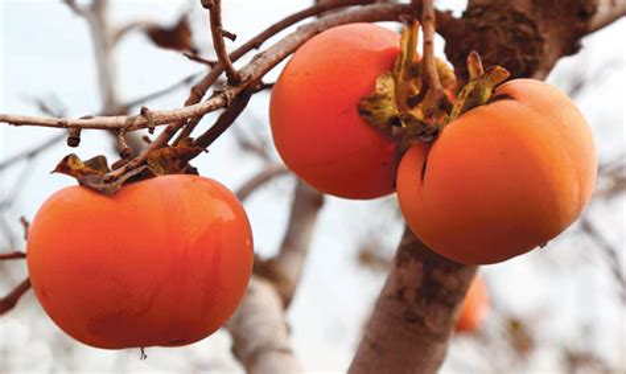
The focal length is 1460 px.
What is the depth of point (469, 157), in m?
0.474
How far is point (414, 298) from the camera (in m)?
0.603
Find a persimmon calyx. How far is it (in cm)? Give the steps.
Position in the image: (152, 168)
Edge pixels: (53, 172), (202, 149)
Span in pixels = sqrt((202 - 53)^2 + (172 - 149)^2) = 151 px
Real span: about 5.2 cm
Distance from the camera = focal length * real span / span in pixels = 1460 * 5.2 / 151 = 50.3 cm
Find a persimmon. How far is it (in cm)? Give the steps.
Position in the image: (141, 262)
Edge pixels: (31, 272), (250, 251)
Span in pixels = sqrt((250 - 31)^2 + (272 - 251)^2) = 220 px
Real span: about 7.3 cm
Distance from the camera = focal length * real span / span in pixels = 1460 * 7.3 / 220 = 48.4 cm
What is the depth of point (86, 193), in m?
0.490
